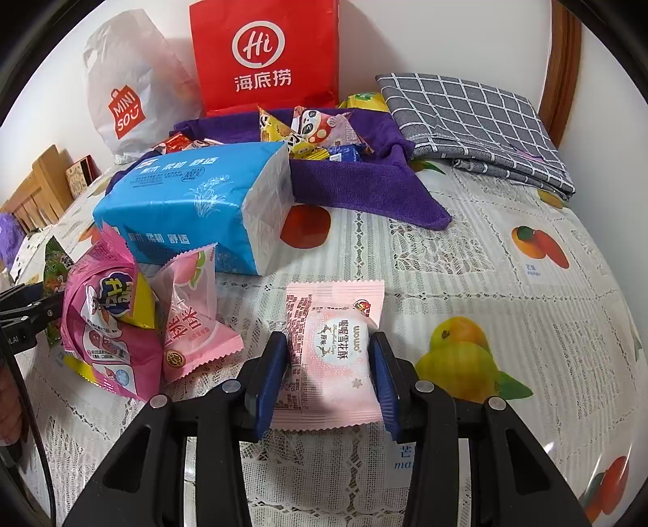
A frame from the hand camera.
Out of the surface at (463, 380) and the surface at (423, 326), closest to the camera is the surface at (463, 380).
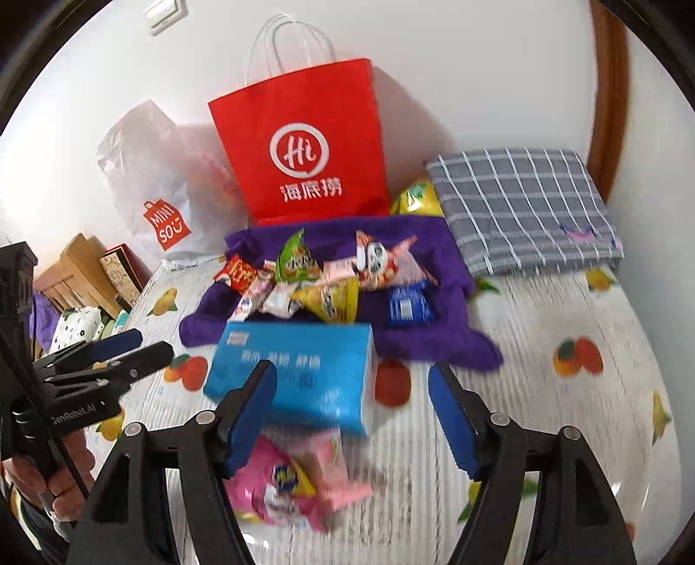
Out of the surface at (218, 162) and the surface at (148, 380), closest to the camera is the surface at (148, 380).
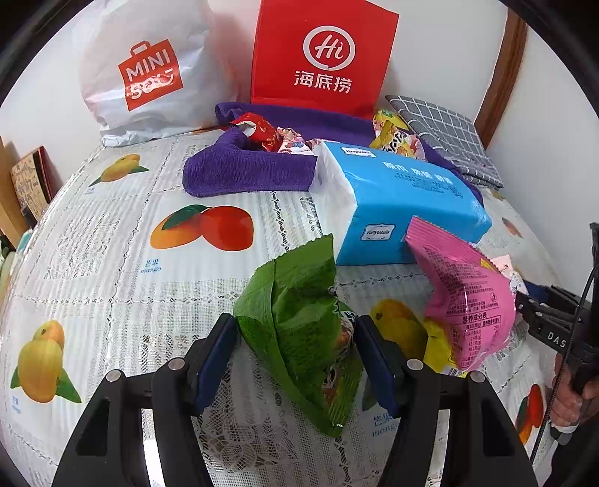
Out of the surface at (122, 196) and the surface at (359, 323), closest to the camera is the surface at (359, 323).
